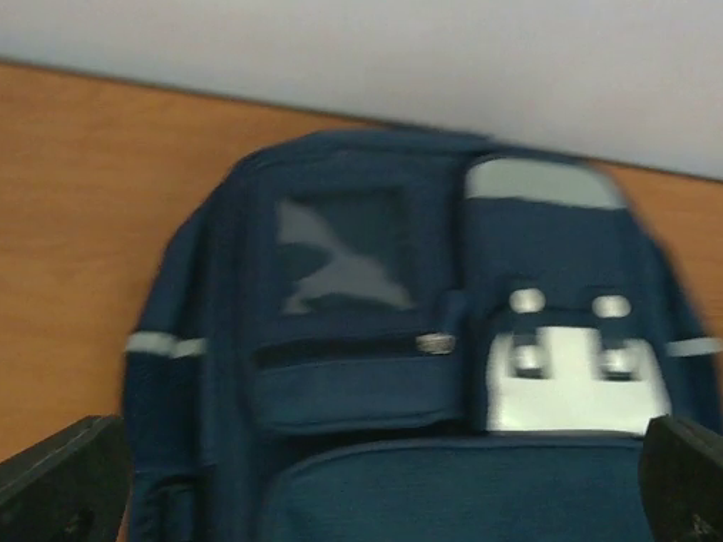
Question: Relative to the camera, is the surface at (227, 137) nearer than the surface at (350, 440)? Reply YES or NO.
Answer: NO

Question: Which is closer to the camera if you compare the surface at (409, 450) and the surface at (431, 103)?
Answer: surface at (409, 450)

Question: Which of the surface at (659, 93) and the surface at (237, 372) is at the front, depth-wise?
Answer: surface at (237, 372)

Question: Could you tell me how far apart the surface at (659, 93) and the surface at (237, 372) really are? Answer in cm. A rough figure will do.
Answer: 47

Question: Give the depth of the surface at (97, 126) relative to the camera. Answer in cm. A rough figure will do.
Answer: 48

Question: Based on this photo, what's the distance between the surface at (350, 440) and the surface at (97, 126)? Answer in cm. A rough figure will do.
Answer: 36

